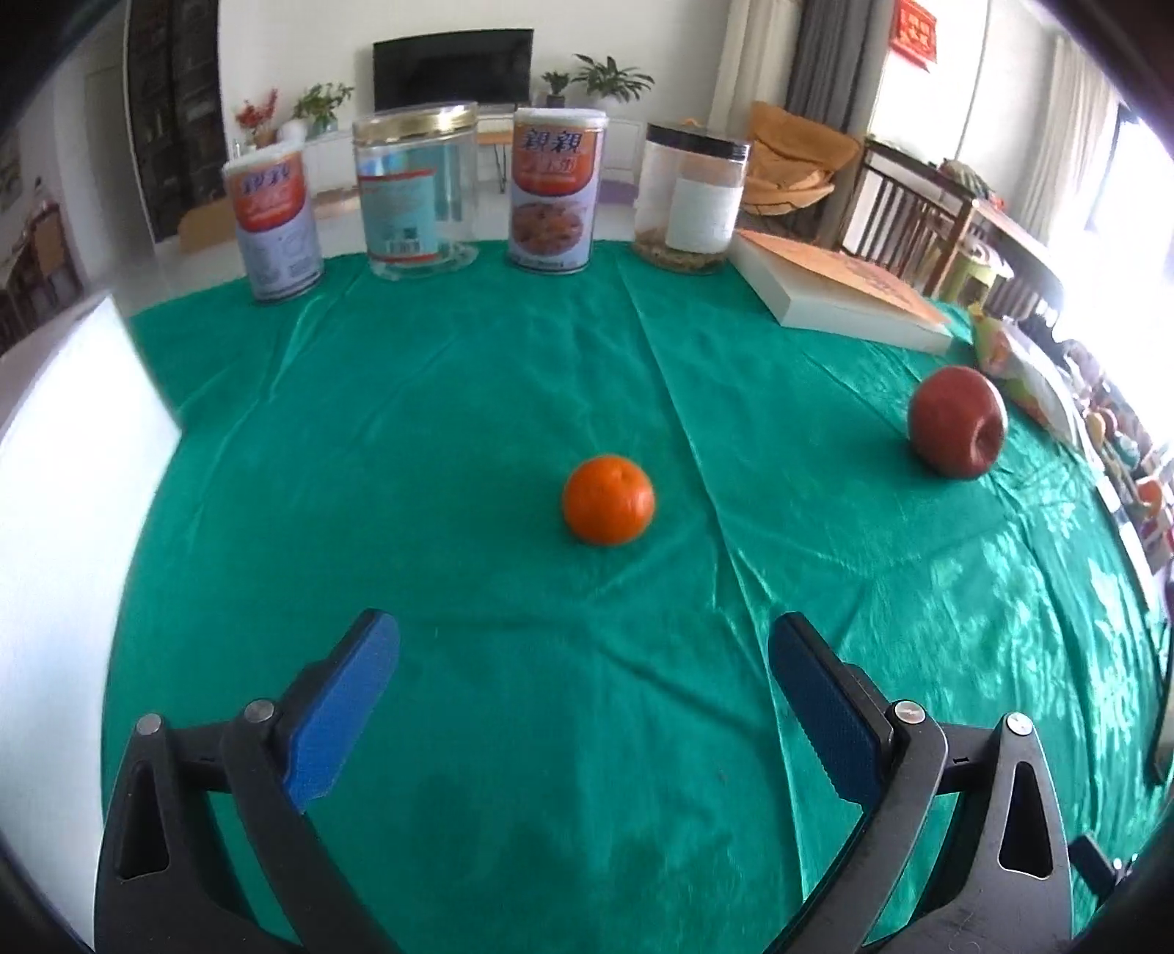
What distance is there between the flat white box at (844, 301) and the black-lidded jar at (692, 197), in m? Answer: 0.141 m
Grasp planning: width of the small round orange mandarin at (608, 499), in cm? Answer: 3.4 cm
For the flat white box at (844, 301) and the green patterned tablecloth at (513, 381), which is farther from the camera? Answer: the flat white box
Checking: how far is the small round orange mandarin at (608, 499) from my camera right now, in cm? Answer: 15.7 cm
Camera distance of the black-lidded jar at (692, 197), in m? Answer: 0.279 m
